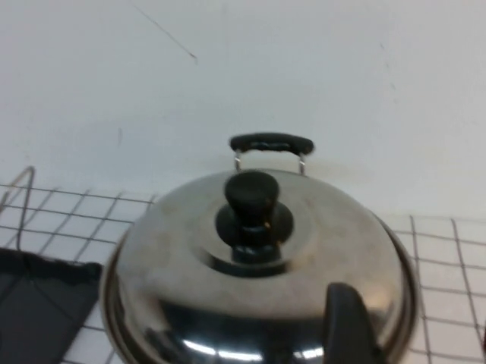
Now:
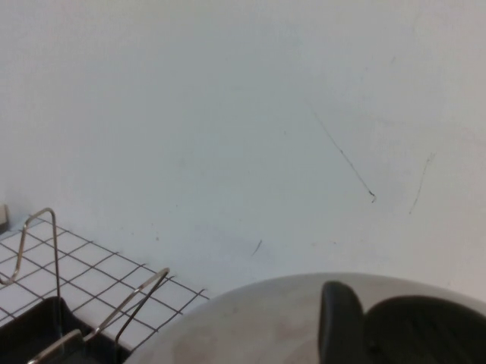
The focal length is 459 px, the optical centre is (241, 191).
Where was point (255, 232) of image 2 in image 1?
[112, 122]
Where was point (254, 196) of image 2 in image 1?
[97, 89]
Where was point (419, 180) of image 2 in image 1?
[225, 32]
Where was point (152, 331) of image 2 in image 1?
[50, 235]
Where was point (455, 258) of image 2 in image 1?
[271, 89]
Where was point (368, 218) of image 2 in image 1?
[198, 77]
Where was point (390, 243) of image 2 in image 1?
[222, 94]
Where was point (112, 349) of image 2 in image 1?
[16, 257]
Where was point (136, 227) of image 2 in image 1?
[2, 153]
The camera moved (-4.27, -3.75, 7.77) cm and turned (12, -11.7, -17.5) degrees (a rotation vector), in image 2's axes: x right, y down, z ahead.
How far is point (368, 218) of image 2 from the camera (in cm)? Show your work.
Same point in image 1: (198, 77)
Lens distortion: small
With the camera's turn undone = (198, 77) rotated by (-12, 11.7, 17.5) degrees = (312, 180)
Shift in x = 312 - 368 = -56 px
Pixels from centre = 312 - 241 = 71 px
Depth = (focal length * move right - pixels from centre * move ahead) / shift = (459 * (-4.27) - 71 * 7.77) / (-56) = (-1959.93 - 551.67) / (-56) = -2511.6 / (-56) = 44.9 cm
